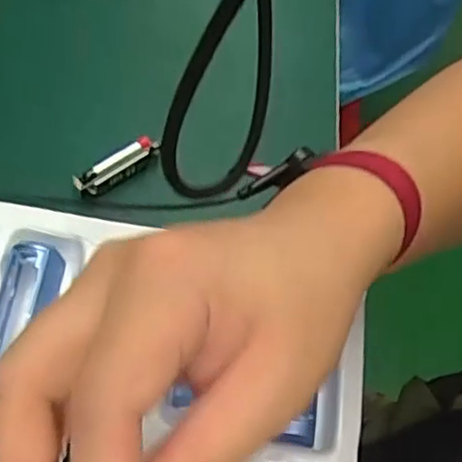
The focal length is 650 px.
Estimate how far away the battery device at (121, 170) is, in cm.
45.2
